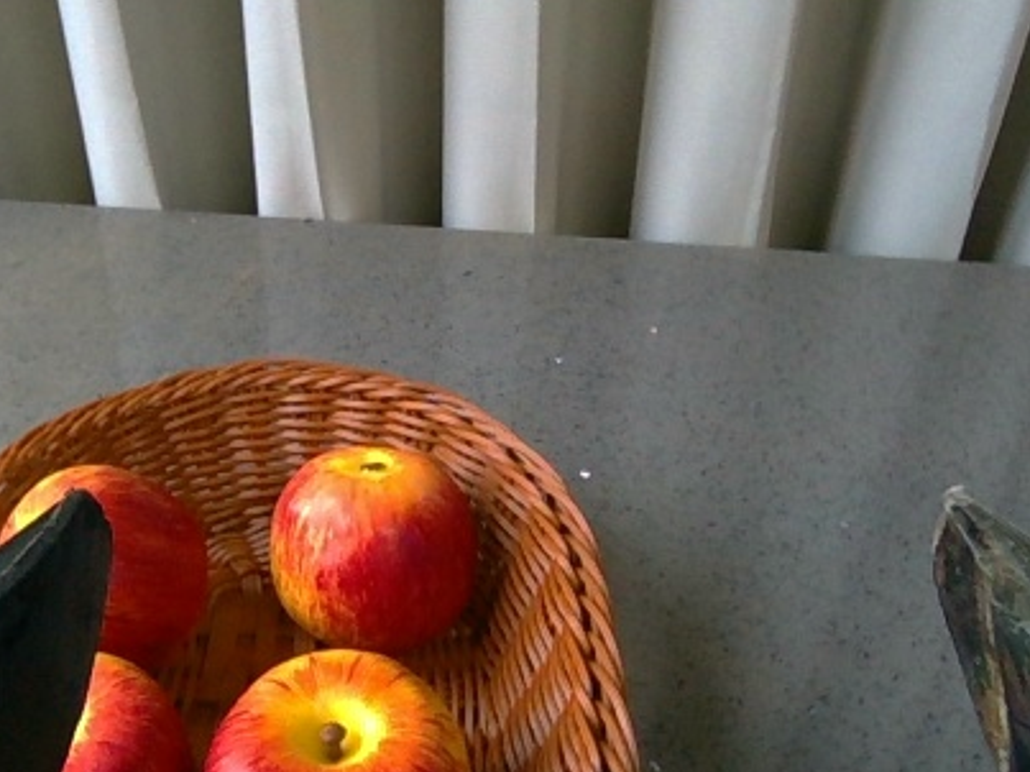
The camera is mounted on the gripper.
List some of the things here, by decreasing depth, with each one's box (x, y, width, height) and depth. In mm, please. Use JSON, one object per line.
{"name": "red apple", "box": [271, 445, 207, 209], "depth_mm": 338}
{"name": "red apple", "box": [0, 465, 210, 205], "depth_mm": 328}

